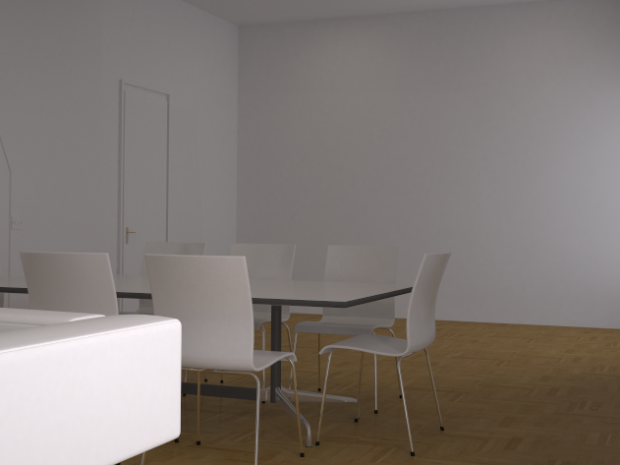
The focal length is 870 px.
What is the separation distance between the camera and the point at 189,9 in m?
9.68

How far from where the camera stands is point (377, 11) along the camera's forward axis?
32.4 ft

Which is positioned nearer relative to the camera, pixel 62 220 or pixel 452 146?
pixel 62 220

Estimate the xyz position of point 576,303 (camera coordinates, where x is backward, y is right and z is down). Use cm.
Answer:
(-918, 283, 75)

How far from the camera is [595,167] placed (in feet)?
29.8

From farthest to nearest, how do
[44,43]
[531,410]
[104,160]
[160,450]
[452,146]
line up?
[452,146], [104,160], [44,43], [531,410], [160,450]

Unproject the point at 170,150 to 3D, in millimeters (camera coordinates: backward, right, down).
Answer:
(-9372, -1493, -875)

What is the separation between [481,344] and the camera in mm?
7763

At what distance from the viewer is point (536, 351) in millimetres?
7350

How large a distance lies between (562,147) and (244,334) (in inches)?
256

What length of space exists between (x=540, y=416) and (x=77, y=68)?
5.01m

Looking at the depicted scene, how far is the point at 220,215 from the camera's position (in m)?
10.4

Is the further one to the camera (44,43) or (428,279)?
(44,43)

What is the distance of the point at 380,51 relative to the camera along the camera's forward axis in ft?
32.9

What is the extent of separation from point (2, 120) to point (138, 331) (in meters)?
5.61

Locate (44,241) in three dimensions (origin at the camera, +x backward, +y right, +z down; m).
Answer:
(-7.32, -2.20, 0.07)

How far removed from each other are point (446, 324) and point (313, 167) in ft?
8.18

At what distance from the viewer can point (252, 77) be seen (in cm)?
1068

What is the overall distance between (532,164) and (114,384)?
8239 mm

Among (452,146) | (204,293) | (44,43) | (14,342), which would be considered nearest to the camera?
(14,342)

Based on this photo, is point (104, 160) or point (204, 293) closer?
point (204, 293)

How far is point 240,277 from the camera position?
3543 millimetres

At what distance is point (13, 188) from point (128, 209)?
176 cm
